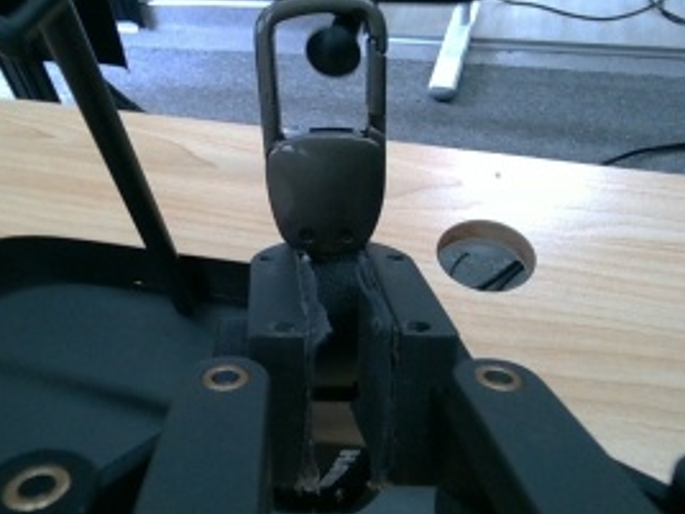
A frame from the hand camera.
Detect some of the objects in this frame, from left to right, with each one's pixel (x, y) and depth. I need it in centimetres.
- white desk leg: [446, 77]; 143.8 cm
- black cable: [512, 269]; 30.1 cm

